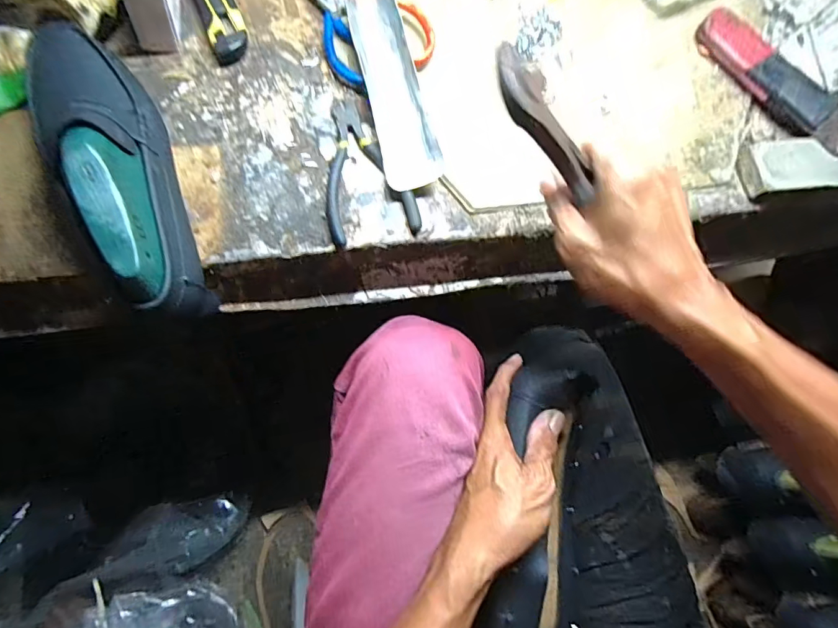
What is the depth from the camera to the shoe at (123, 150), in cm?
35.9
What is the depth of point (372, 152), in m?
0.404
